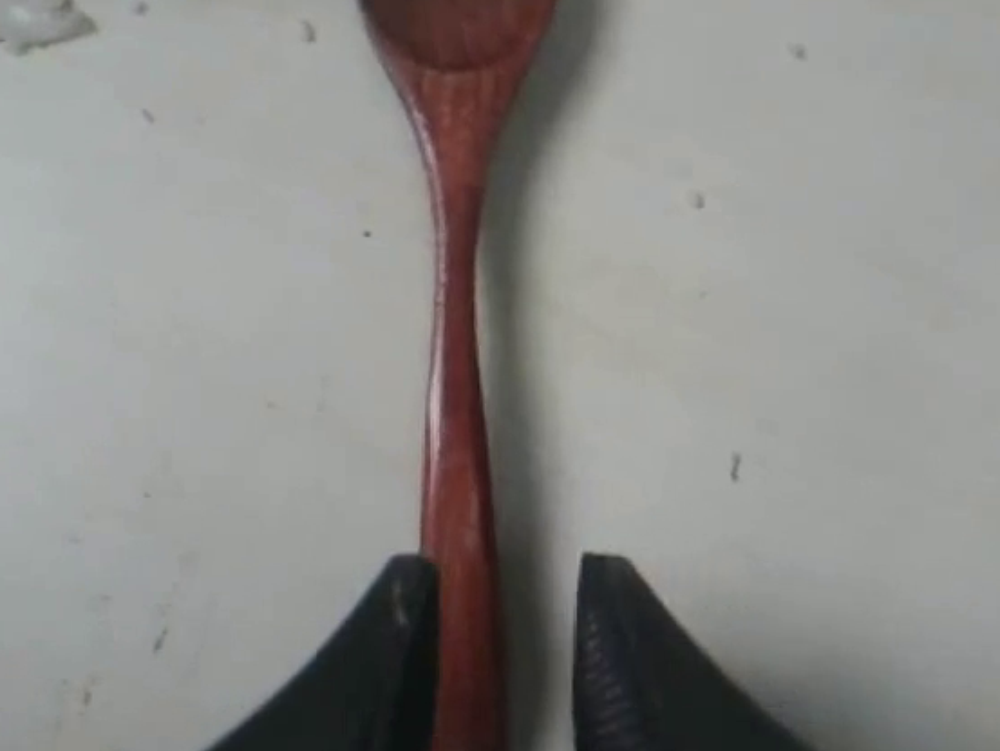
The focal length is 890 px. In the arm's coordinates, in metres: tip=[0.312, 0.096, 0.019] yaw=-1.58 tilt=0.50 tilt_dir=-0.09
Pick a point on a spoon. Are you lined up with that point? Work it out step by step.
Spoon: pixel (456, 46)
Going straight down, the gripper lands at: (499, 594)
Gap right in the picture ≈ -0.010 m
Gap up in the picture ≈ 0.099 m
Picture right, in the arm's axes = (cos(yaw), sin(yaw)) = (cos(-1.58), sin(-1.58)) = (-0.009, -1.000)
Picture up, in the arm's axes = (-sin(yaw), cos(yaw)) = (1.000, -0.009)
Move = gap right × picture right + gap up × picture up = -0.010 × (-0.009, -1.000) + 0.099 × (1.000, -0.009) = (0.099, 0.009) m
Goal = tip + move = (0.312, 0.096) + (0.099, 0.009) = (0.411, 0.105) m
Length of the move = √(0.099² + 0.009²) = 0.099 m
Lined up (within 0.02 m)? 0.099 ≥ 0.02, so no
